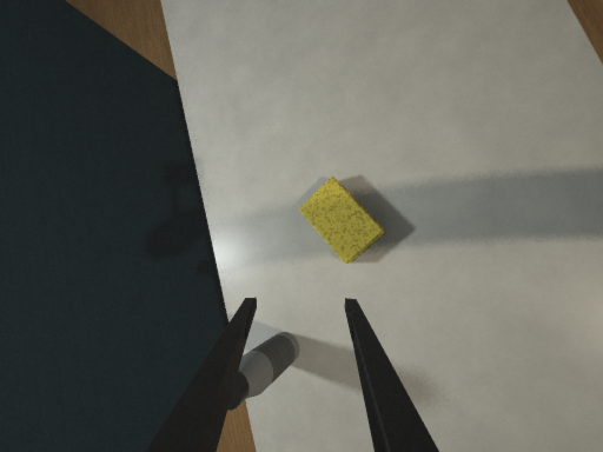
**Question:** How far away does the spot at pixel (316, 7) sit from the point where this was shot in mm? Reply in plain English.
**Answer:** From the lens, the spot at pixel (316, 7) is about 393 mm away.

**Question:** Tell me the distance from the viewpoint to the sponge @ (342, 220). In mm, please. Reply in plain English.
**Answer:** Measured from the camera, the sponge @ (342, 220) is 327 mm away.

**Question:** Which is nearer in depth, the bottle @ (263, 366) or the spot at pixel (350, 71)? Reply in plain English.
**Answer:** Of the bottle @ (263, 366) and the spot at pixel (350, 71), the lower depth value goes to the bottle @ (263, 366).

**Question:** depth of the spot at pixel (51, 332)
In mm, please. Reply in plain English.
**Answer:** The camera is separated from the spot at pixel (51, 332) by 453 mm.

